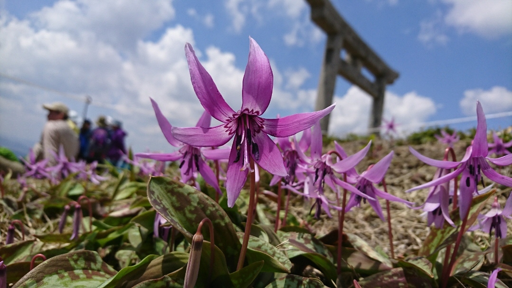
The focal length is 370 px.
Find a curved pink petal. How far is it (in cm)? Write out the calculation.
Pixel: (206, 88)
Edge pixels: (185, 45), (225, 122)
Size in the image = sqrt((225 - 185)^2 + (122 - 45)^2) = 87 px
Actual size ≈ 3.8 cm
Depth = focal length * actual size / size in the image = 370 * 3.8 / 87 = 16.2 cm
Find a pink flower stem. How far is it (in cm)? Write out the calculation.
Pixel: (248, 217)
Edge pixels: (240, 268), (252, 158)
Size in the image = sqrt((252 - 240)^2 + (268 - 158)^2) = 111 px
Actual size ≈ 5.1 cm
Depth = focal length * actual size / size in the image = 370 * 5.1 / 111 = 17.0 cm
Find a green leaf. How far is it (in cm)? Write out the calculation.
Pixel: (192, 214)
Edge pixels: (149, 180), (239, 248)
Size in the image = sqrt((239 - 149)^2 + (248 - 180)^2) = 113 px
Actual size ≈ 6.2 cm
Depth = focal length * actual size / size in the image = 370 * 6.2 / 113 = 20.3 cm
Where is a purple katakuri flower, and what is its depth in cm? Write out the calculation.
Pixel: (242, 121)
Edge pixels: (189, 44), (272, 173)
Size in the image = sqrt((272 - 189)^2 + (173 - 44)^2) = 153 px
Actual size ≈ 7.0 cm
Depth = focal length * actual size / size in the image = 370 * 7.0 / 153 = 16.9 cm
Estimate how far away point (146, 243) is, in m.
0.27
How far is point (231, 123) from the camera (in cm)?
18.0
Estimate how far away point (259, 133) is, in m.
0.18
